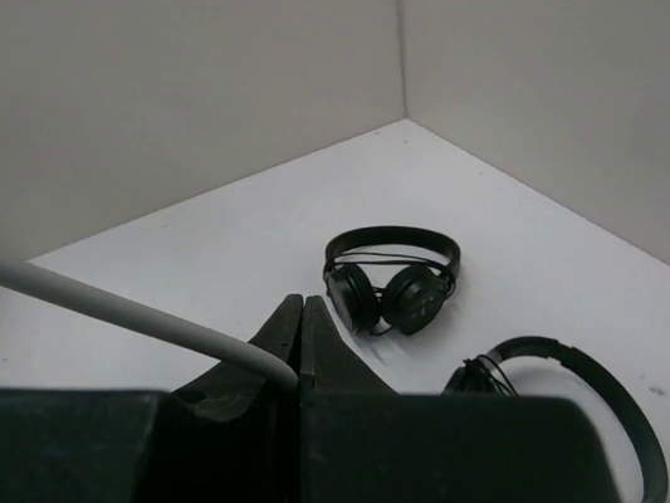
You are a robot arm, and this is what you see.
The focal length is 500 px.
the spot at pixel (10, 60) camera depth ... 55.4 centimeters
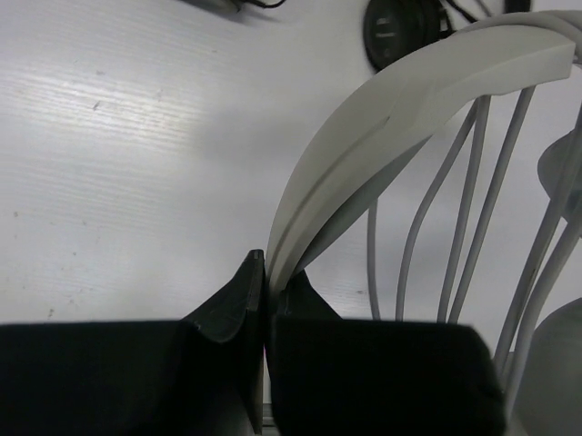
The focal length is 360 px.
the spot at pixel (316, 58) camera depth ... 31.5 centimeters
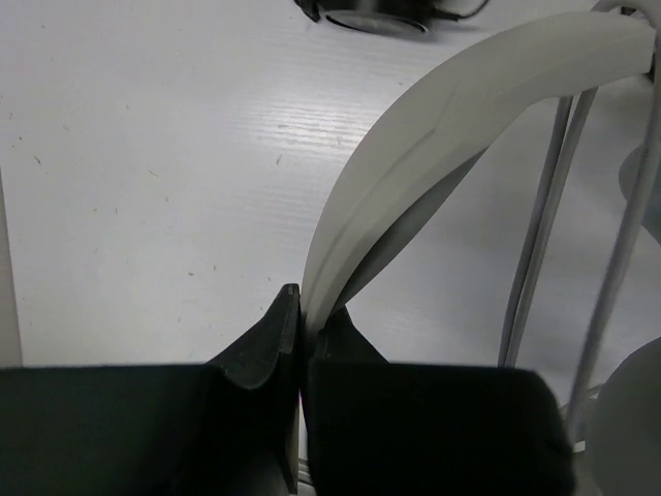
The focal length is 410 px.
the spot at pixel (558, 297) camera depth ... 28.6 centimeters
